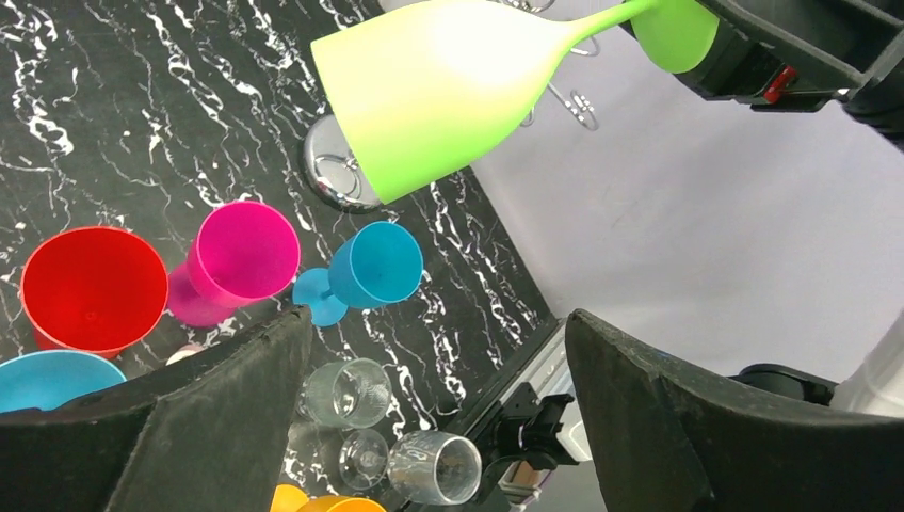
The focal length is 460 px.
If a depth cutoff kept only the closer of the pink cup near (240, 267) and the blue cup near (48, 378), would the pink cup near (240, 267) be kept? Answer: no
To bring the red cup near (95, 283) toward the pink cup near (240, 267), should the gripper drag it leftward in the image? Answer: no
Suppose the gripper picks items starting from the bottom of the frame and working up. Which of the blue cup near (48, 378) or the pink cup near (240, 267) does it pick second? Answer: the pink cup
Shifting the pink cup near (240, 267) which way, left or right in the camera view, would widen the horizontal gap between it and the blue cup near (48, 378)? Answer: right
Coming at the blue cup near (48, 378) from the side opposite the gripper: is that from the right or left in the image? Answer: left
